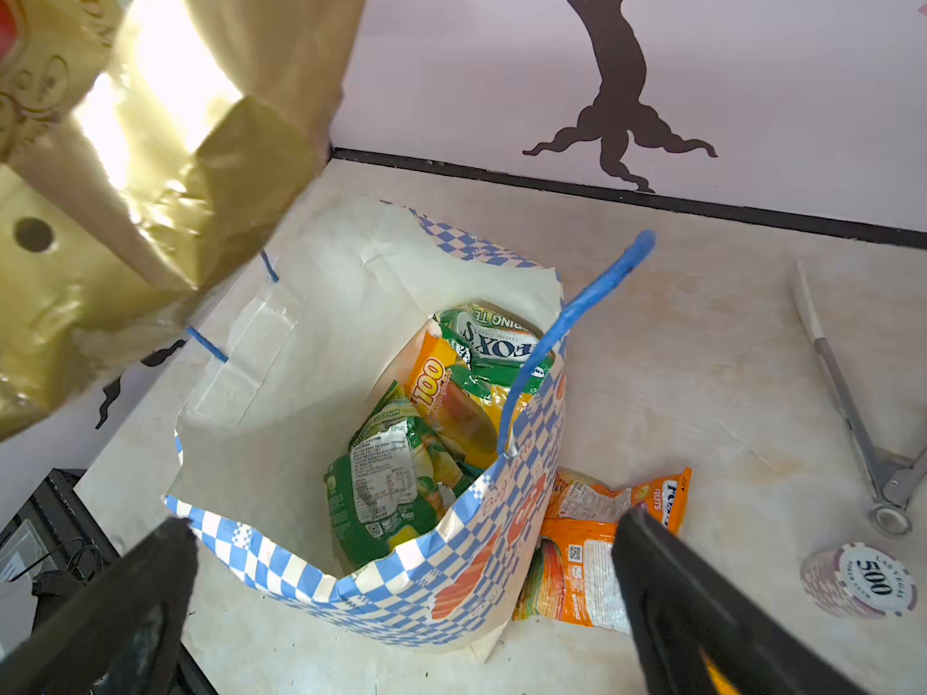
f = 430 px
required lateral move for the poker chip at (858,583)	right
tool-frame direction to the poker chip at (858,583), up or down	down
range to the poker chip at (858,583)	29.3 cm
